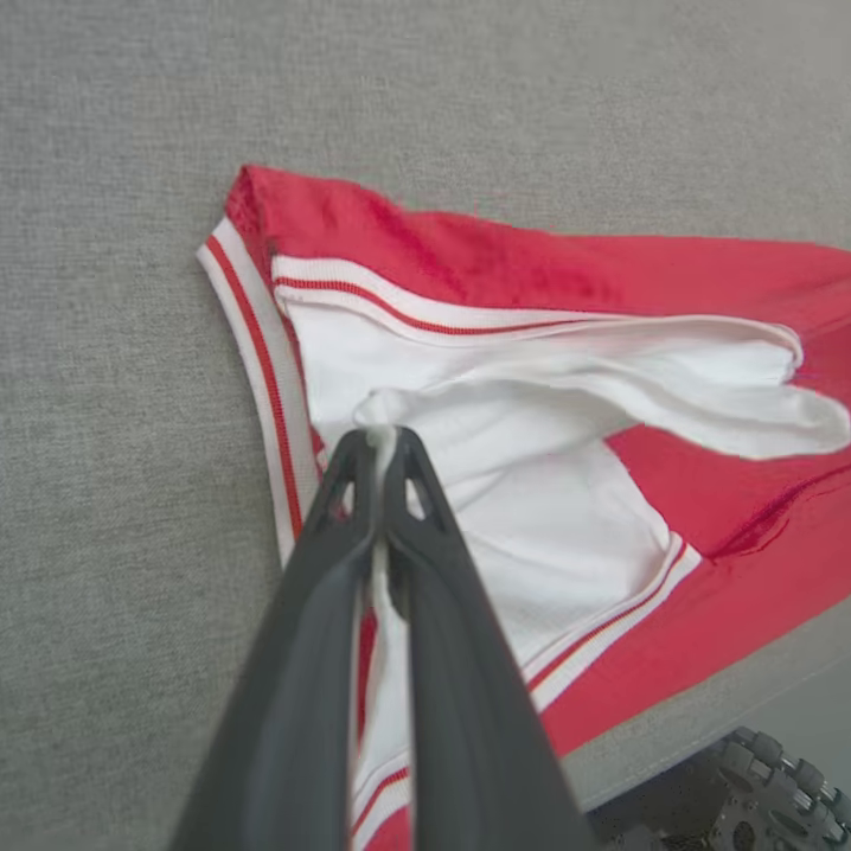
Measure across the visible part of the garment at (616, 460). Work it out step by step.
Actual span ≈ 19.6 cm
Opposite edges: (594, 735), (635, 237)
Apparent span = sqrt((635 - 594)^2 + (735 - 237)^2) = 500 px
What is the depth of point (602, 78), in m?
0.27
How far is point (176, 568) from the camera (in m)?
0.16
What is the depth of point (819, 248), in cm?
29.6
